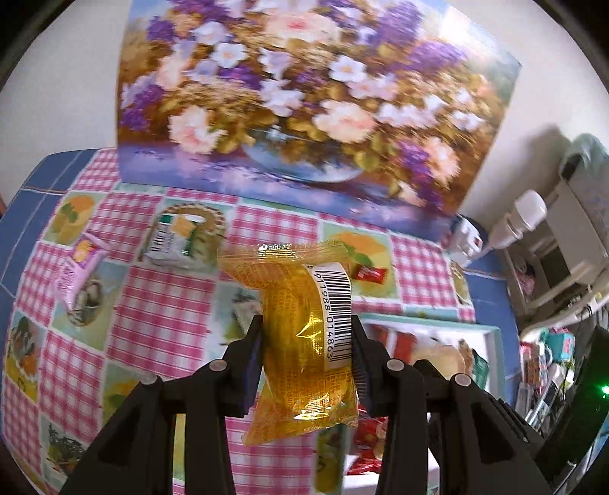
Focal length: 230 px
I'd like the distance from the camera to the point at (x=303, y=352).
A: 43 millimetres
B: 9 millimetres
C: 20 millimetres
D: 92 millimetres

D: 92 millimetres

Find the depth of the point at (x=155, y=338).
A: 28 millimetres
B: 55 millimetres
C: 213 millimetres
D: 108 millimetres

C: 213 millimetres

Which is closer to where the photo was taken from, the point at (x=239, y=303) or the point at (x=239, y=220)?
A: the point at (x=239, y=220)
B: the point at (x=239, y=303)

B: the point at (x=239, y=303)

